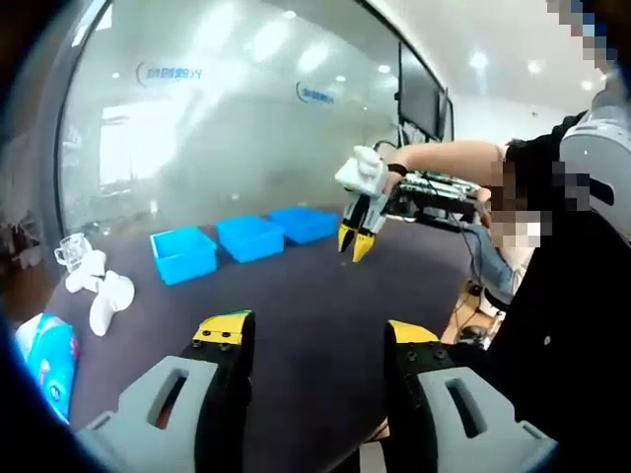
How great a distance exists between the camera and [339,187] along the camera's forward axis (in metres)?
1.091

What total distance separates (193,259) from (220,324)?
289 millimetres

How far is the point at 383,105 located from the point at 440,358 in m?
1.490

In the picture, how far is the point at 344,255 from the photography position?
449 millimetres

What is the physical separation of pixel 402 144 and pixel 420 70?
1.448ft

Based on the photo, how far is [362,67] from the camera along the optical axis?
0.970m

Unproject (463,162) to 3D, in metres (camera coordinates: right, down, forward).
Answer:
(0.247, -0.116, 0.288)

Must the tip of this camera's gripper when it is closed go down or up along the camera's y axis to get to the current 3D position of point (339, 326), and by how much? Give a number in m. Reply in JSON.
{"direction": "down", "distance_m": 0.072}

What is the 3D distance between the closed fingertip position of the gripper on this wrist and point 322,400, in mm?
105

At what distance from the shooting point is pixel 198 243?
0.410m

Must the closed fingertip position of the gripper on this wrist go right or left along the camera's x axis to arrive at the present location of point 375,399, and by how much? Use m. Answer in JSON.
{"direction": "right", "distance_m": 0.052}

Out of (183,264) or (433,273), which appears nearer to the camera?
(183,264)

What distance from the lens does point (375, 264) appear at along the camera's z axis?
0.411 metres

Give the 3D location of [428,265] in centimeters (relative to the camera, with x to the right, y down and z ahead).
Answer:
(23.1, 7.9, 40.6)

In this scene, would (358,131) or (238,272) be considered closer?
(238,272)

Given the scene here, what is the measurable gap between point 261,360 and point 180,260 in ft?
0.726

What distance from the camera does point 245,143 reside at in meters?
0.669

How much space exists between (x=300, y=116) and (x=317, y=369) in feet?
2.889

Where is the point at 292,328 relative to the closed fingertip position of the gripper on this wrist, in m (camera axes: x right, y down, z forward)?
(-0.033, 0.072, 0.111)

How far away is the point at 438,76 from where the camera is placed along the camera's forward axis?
193.4 cm

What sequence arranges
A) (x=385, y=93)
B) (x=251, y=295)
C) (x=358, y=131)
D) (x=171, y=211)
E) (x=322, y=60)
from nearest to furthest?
(x=251, y=295), (x=171, y=211), (x=322, y=60), (x=358, y=131), (x=385, y=93)

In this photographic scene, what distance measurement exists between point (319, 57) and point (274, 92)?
0.348 metres

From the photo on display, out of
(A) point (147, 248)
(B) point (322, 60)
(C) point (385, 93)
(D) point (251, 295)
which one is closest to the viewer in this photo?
(D) point (251, 295)

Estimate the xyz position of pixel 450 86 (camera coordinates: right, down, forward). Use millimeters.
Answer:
(1987, -2205, 2205)

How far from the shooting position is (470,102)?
2.335 metres

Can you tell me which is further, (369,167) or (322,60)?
(322,60)

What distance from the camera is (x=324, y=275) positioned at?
36.8cm
